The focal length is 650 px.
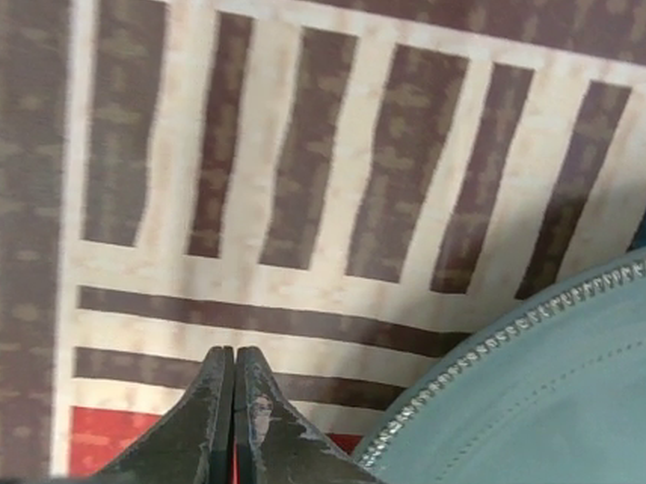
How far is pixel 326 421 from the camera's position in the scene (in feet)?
0.583

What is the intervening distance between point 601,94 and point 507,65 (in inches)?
0.94

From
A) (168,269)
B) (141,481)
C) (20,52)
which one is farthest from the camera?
(168,269)

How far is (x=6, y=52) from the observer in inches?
5.22

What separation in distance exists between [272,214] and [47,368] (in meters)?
0.070

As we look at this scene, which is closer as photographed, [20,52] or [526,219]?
[20,52]

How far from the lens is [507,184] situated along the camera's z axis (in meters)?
0.162

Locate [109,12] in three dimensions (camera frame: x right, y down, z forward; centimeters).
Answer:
(-4.5, -4.8, 13.3)

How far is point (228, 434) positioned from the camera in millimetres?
94

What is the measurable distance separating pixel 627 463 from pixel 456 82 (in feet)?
0.400

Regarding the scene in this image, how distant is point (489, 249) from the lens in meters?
0.167

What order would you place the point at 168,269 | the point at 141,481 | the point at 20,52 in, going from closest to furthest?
the point at 141,481 → the point at 20,52 → the point at 168,269

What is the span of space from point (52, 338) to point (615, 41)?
0.148 metres

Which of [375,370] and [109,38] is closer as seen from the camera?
[109,38]

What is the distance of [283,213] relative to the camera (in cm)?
15.5

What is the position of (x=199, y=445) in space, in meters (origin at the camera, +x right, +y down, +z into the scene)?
(-0.017, 0.028, 0.085)

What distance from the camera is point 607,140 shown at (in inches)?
6.41

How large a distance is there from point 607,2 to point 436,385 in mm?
92

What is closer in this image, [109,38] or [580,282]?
[109,38]

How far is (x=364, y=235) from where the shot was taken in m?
0.161

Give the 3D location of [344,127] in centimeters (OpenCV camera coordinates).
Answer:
(0.4, -2.6, 15.1)

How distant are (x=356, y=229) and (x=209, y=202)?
0.119ft

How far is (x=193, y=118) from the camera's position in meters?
0.144
